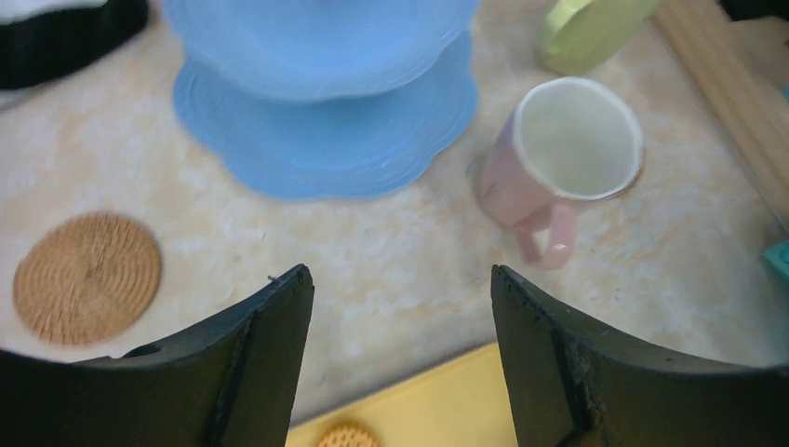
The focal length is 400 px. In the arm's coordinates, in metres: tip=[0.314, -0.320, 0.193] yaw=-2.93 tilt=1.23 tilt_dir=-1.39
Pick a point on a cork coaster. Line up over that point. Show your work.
Cork coaster: at (88, 272)
Where the gripper would land: (382, 327)
Offset right in the image ≈ -0.220 m
Offset up in the image ≈ 0.035 m
Image right, in the arm's axes = (cos(yaw), sin(yaw)) = (cos(-2.93), sin(-2.93)) = (-0.978, -0.210)
Image up, in the arm's axes = (-sin(yaw), cos(yaw)) = (0.210, -0.978)
Move = offset right * image right + offset up * image up = -0.220 * (-0.978, -0.210) + 0.035 * (0.210, -0.978) = (0.223, 0.012) m
New position = tip + move = (0.314, -0.320) + (0.223, 0.012) = (0.537, -0.308) m
Distance to move = sqrt(0.223^2 + 0.012^2) = 0.223 m
Lined up before the move (within 0.02 m)? 0.223 >= 0.02, so no
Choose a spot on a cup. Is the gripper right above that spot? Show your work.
Cup: at (566, 157)
Where the gripper would land: (382, 327)
Offset right in the image ≈ 0.128 m
Offset up in the image ≈ 0.114 m
Image right, in the arm's axes = (cos(yaw), sin(yaw)) = (cos(-2.93), sin(-2.93)) = (-0.978, -0.210)
Image up, in the arm's axes = (-sin(yaw), cos(yaw)) = (0.210, -0.978)
Move = offset right * image right + offset up * image up = 0.128 * (-0.978, -0.210) + 0.114 * (0.210, -0.978) = (-0.101, -0.138) m
New position = tip + move = (0.314, -0.320) + (-0.101, -0.138) = (0.213, -0.458) m
Distance to move = sqrt((-0.101)^2 + (-0.138)^2) = 0.171 m
Lined up (within 0.02 m)? 0.171 >= 0.02, so no
